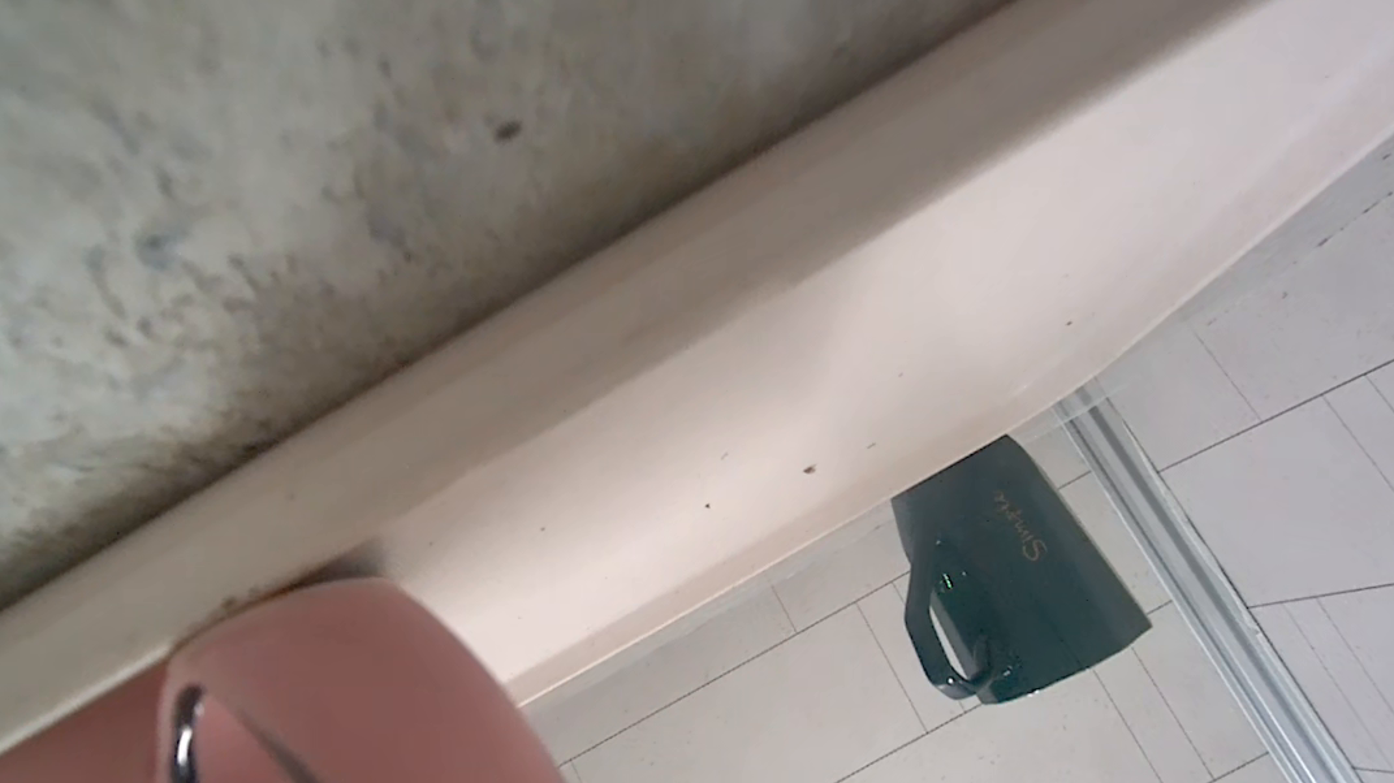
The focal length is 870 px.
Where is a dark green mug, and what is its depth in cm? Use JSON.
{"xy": [1026, 608], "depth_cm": 40.8}
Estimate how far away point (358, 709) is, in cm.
7.6
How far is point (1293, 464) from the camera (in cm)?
60.9
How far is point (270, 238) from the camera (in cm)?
6.6
